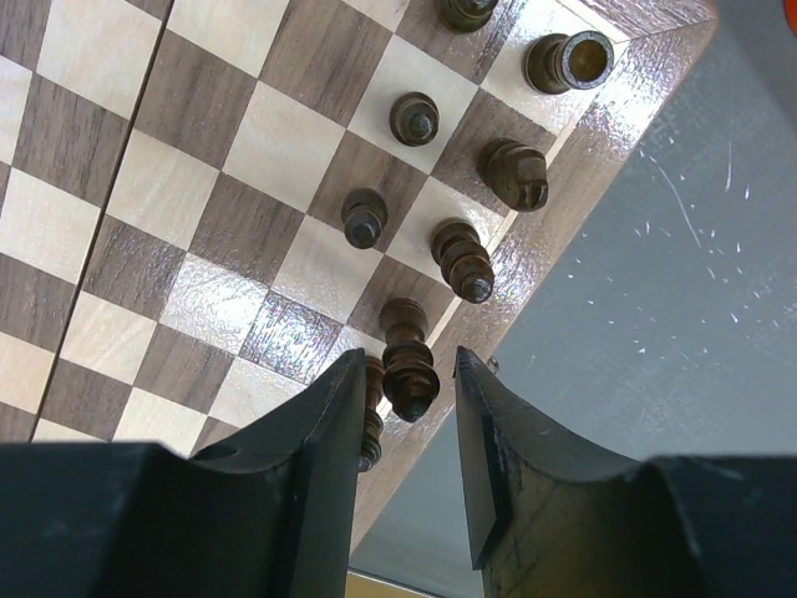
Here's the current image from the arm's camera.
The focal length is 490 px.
How much does the wrist need to advance for the fingertips to be even with the checked wooden chessboard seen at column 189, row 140? Answer in centimeters. Around 5.3 centimetres to go.
is the checked wooden chessboard on the gripper's right side
Yes or no? no
